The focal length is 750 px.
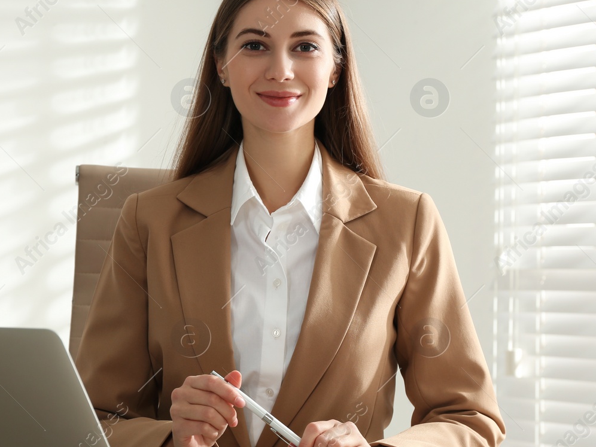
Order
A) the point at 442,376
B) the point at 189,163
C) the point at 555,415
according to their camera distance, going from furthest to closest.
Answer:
1. the point at 555,415
2. the point at 189,163
3. the point at 442,376

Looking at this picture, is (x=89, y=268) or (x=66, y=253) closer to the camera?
(x=89, y=268)

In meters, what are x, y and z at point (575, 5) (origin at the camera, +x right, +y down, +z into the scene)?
(0.85, -0.67, 2.27)

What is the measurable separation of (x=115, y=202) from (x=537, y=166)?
134 cm

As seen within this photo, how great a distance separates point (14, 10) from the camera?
7.68 ft

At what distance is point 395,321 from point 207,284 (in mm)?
367

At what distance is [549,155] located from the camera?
7.58ft

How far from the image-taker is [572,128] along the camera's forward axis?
7.41 ft

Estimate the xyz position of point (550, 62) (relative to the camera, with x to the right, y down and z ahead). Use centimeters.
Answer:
(79, -50, 233)

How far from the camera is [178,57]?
2896 mm

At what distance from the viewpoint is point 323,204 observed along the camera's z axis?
4.79 feet

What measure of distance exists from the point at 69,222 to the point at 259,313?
132 cm

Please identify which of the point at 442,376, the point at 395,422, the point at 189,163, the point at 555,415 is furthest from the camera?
the point at 395,422

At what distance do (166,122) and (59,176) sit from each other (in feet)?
1.72

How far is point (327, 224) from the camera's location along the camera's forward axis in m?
1.41

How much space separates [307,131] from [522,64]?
1132mm

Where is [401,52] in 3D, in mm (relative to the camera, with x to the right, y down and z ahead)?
(372, -613, 2671)

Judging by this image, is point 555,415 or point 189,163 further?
point 555,415

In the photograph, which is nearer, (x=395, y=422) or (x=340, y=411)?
(x=340, y=411)

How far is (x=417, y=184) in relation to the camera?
2615 millimetres

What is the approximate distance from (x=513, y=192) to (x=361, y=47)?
818 millimetres

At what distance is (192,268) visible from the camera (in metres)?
1.39

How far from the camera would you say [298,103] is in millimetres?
1436
